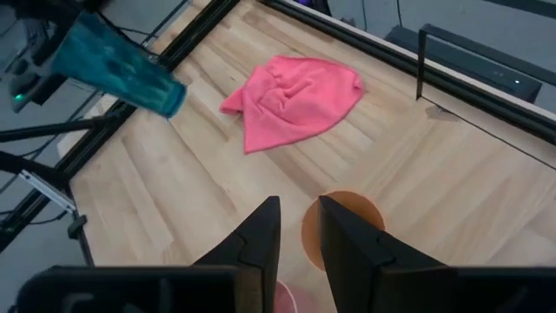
Without any mirroring error, which side of the gripper does the teal cup show up on in the camera image, right or left?
[A] left
[B] right
=> A
A stop to keep the teal cup from being shoved away by the gripper should go on which side of the teal cup, right or left, in the camera's view?
[A] left
[B] right
=> A
